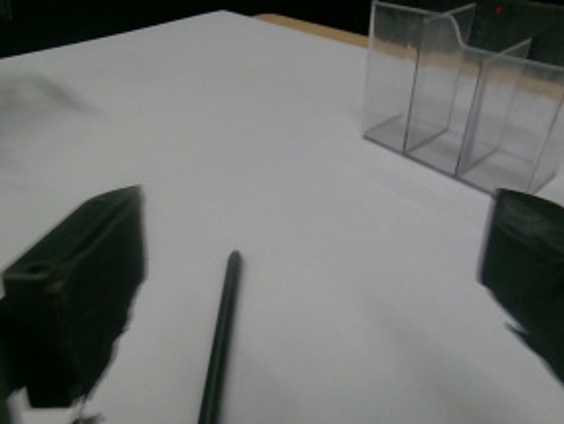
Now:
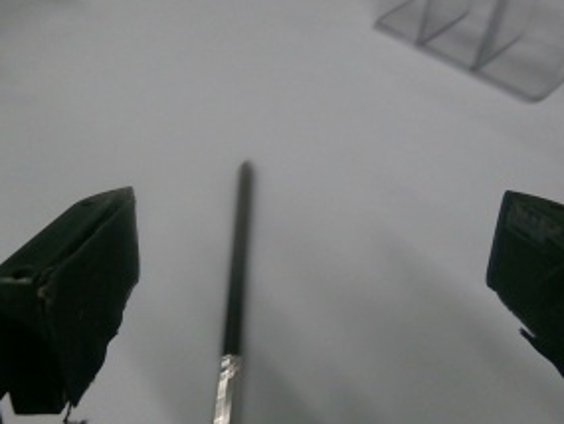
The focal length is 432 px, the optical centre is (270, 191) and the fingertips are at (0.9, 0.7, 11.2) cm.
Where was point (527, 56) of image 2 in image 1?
[503, 165]
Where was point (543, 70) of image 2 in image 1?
[519, 176]
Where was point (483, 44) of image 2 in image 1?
[461, 154]
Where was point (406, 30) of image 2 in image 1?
[392, 142]
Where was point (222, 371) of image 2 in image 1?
out of view
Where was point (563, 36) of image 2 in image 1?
[531, 149]
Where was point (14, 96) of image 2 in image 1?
[21, 184]
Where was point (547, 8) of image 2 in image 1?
[515, 127]
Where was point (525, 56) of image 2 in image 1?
[501, 165]
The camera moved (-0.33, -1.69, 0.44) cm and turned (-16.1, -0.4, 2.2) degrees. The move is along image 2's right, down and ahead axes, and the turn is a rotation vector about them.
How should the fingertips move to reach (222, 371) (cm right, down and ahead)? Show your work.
Match in image 1: out of view, so can't triangulate
Depth ≈ 16.7 cm
Right of the camera = (x - centre x) * depth / focal length = (222 - 270) * 16.7 / 432 = -1.9 cm
Down from the camera = (y - centre y) * depth / focal length = (371 - 191) * 16.7 / 432 = 7.0 cm
From the fingertips = (right, down, depth) - fingertips = (-1.9, 7.0, 16.7) - (0.9, 0.7, 11.2) = (-2.8, 6.3, 5.5) cm
Between the fingers? no
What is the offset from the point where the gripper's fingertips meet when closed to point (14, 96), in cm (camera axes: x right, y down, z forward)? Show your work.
Match in image 1: (21, 184)
Lens distortion: small, but there's too little parallax to triangulate reliably
Depth ≈ 28.6 cm
Right of the camera ≈ -17.1 cm
Down from the camera ≈ -6.4 cm
From the fingertips = (right, down, depth) - fingertips = (-17.1, -6.4, 28.6) - (0.9, 0.7, 11.2) = (-18.0, -7.1, 17.4) cm
Between the fingers? no
